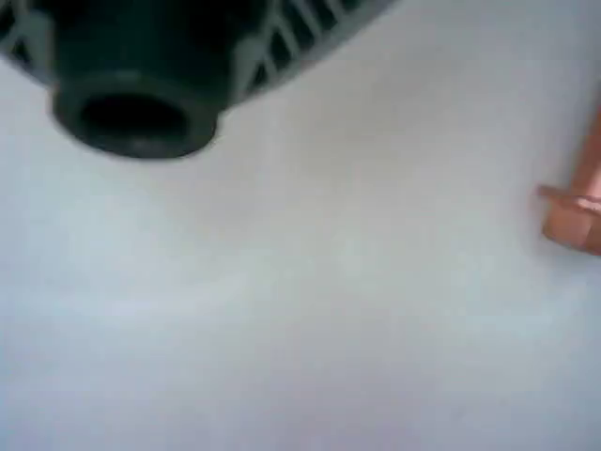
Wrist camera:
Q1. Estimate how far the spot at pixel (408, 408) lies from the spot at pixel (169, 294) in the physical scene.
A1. From the spot at pixel (169, 294) to the spot at pixel (408, 408) it is 105 millimetres.

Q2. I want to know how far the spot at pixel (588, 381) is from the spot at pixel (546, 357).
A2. Between the spot at pixel (588, 381) and the spot at pixel (546, 357), the distance is 16 millimetres.

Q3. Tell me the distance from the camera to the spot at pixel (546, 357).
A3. The camera is separated from the spot at pixel (546, 357) by 159 millimetres.

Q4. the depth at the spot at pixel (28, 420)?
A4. The estimated depth of the spot at pixel (28, 420) from the camera is 173 millimetres.

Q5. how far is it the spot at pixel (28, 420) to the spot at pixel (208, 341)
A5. The estimated distance from the spot at pixel (208, 341) to the spot at pixel (28, 420) is 80 millimetres.

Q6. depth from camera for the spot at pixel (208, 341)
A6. The range from the camera to the spot at pixel (208, 341) is 174 millimetres.

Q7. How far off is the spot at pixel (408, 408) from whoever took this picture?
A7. In camera coordinates, the spot at pixel (408, 408) has a depth of 159 millimetres.

